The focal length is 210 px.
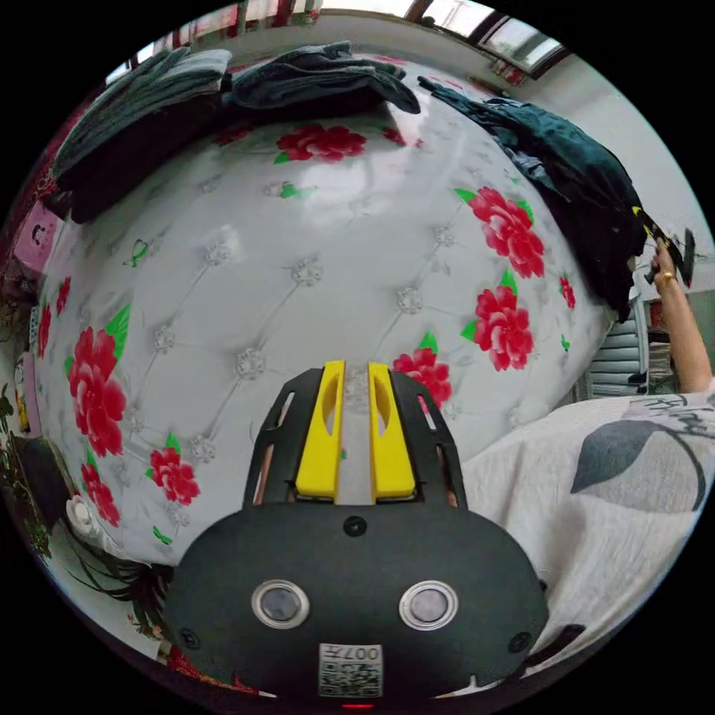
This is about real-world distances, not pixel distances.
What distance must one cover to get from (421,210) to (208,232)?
31.7 cm

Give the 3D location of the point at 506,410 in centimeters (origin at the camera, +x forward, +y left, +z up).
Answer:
(28.0, -22.9, -7.3)

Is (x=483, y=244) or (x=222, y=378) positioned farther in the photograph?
(x=483, y=244)

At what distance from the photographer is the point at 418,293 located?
0.261 metres

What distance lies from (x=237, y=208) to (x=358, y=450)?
0.369 meters

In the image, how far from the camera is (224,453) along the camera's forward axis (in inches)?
8.24

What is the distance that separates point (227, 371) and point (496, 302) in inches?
15.47

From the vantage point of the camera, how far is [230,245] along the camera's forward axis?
21.7 cm

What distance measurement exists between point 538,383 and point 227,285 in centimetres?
50.8

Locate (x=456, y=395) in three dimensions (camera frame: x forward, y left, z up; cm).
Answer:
(26.4, -12.9, -4.3)

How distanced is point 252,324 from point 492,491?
1.417 feet

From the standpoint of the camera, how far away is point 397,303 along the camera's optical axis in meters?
0.255

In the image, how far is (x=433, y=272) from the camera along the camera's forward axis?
267 millimetres

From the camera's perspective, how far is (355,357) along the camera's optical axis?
0.798 ft

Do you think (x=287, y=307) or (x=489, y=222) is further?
(x=489, y=222)

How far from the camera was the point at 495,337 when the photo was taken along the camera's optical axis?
282 mm

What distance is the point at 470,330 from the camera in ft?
0.896

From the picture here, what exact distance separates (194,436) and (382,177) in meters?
0.465

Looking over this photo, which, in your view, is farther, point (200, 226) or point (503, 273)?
point (503, 273)

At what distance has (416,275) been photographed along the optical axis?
0.262 m

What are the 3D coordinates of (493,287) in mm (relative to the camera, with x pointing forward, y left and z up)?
(286, -213, 122)
